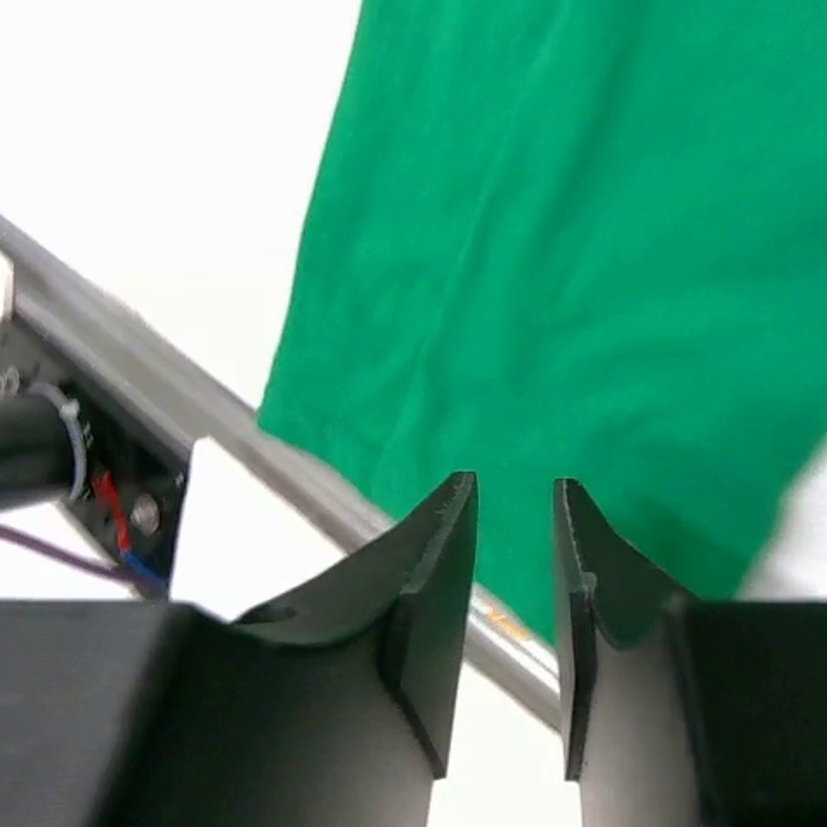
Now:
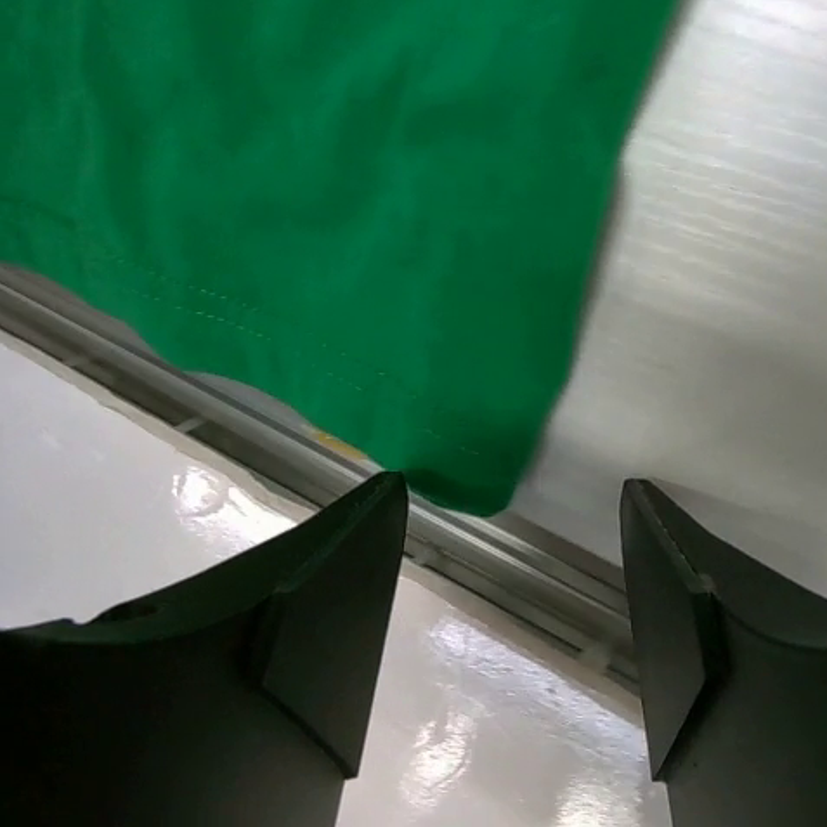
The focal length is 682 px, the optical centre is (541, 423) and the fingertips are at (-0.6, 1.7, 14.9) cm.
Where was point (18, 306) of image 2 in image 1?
[301, 492]
